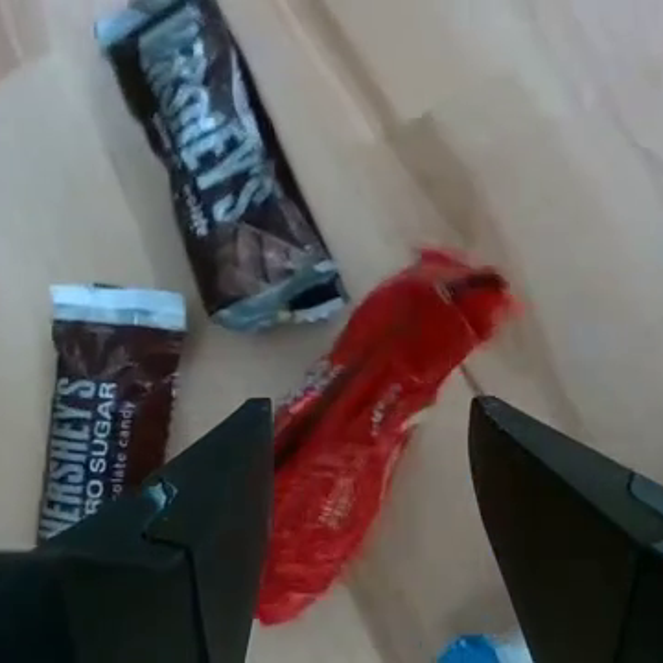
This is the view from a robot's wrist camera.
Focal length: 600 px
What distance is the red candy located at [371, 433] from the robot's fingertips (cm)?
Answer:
0.4 centimetres.
